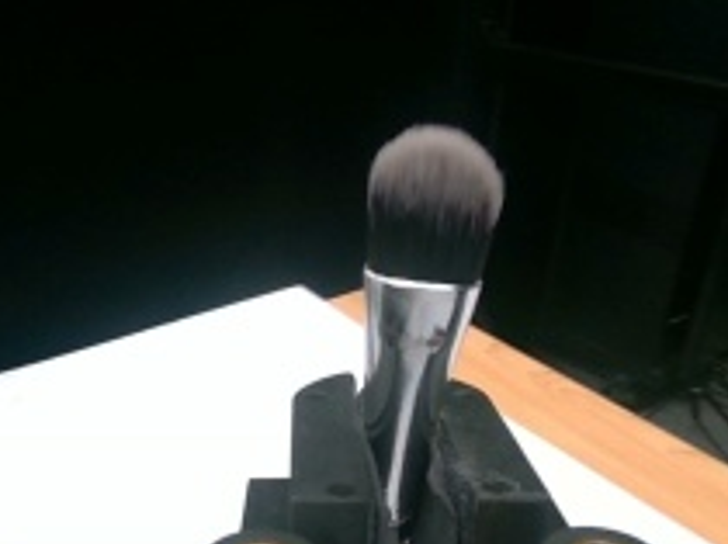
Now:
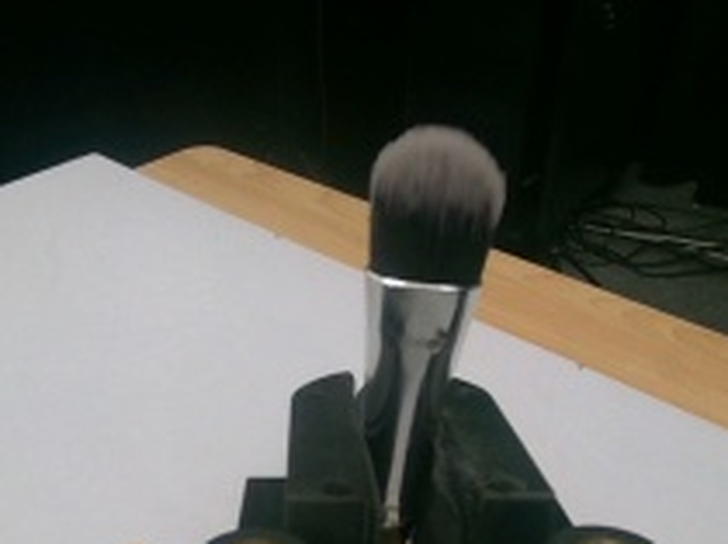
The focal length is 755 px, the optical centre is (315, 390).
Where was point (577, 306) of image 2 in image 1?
[716, 486]
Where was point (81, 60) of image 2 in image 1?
[279, 182]
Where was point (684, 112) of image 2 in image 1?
out of view
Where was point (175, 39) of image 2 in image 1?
[360, 168]
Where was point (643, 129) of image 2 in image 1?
out of view
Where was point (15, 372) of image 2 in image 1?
[236, 476]
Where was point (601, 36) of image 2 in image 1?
out of view
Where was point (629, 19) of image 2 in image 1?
out of view
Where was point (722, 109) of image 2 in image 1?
out of view
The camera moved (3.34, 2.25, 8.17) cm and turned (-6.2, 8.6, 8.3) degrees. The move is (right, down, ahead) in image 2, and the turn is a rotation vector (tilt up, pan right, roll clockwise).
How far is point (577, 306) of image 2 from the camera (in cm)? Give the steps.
Same point in image 1: (716, 486)
Lens distortion: small
Without the rotation = (716, 486) rotated by (6.2, -8.6, -8.3) degrees = (583, 354)
Shift in y = 354 - 306 = 48 px
Pixels from centre = 354 - 390 = -36 px
Depth = (focal length * move down - pixels from centre * move ahead) / shift = (755 * 2.25 - (-36) * 8.17) / 48 = (1698.75 - (-294.12)) / 48 = 1992.87 / 48 = 41.5 cm
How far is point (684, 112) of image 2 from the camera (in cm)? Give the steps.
Same point in image 1: out of view, so can't triangulate
Estimated depth ≈ 173.8 cm
